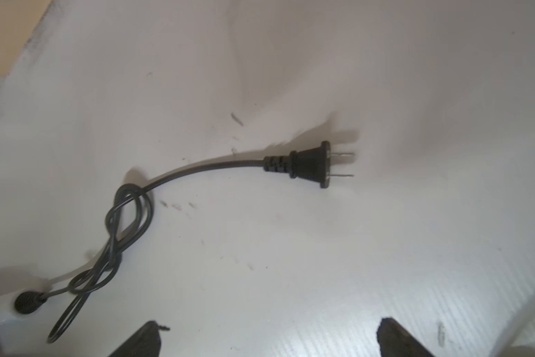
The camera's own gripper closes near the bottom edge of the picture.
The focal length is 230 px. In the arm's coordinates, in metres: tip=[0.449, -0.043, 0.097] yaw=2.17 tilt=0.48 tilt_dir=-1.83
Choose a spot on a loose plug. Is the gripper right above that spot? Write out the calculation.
Loose plug: at (310, 164)
Spot straight below the gripper: (302, 263)
Offset right in the image ≈ 0.006 m
Offset up in the image ≈ 0.067 m
Image right, in the arm's axes = (cos(yaw), sin(yaw)) = (cos(2.17), sin(2.17)) = (-0.564, 0.826)
Image up, in the arm's axes = (-sin(yaw), cos(yaw)) = (-0.826, -0.564)
Move = offset right · image right + offset up · image up = 0.006 · (-0.564, 0.826) + 0.067 · (-0.826, -0.564) = (-0.059, -0.033) m
Target = tip + move = (0.449, -0.043) + (-0.059, -0.033) = (0.390, -0.076) m
Distance to move = √((-0.059)² + (-0.033)²) = 0.068 m
Lined up (within 0.02 m)? 0.068 ≥ 0.02, so no
